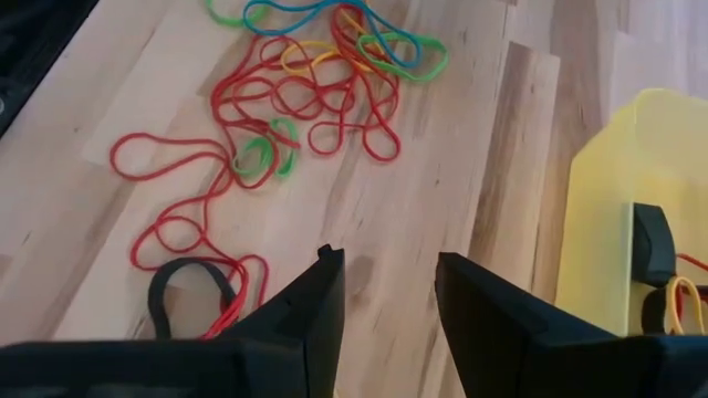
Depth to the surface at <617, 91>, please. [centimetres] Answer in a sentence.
Looking through the camera, the surface at <617, 91> is about 28.6 cm away.
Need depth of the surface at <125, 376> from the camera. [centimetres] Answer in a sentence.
Measured from the camera, the surface at <125, 376> is 3.5 cm away.
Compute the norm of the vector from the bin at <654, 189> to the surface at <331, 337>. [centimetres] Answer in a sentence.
From the bin at <654, 189> to the surface at <331, 337> it is 28.7 cm.
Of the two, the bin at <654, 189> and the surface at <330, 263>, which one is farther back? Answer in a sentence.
In terms of distance to the camera, between the bin at <654, 189> and the surface at <330, 263> the larger belongs to the bin at <654, 189>.
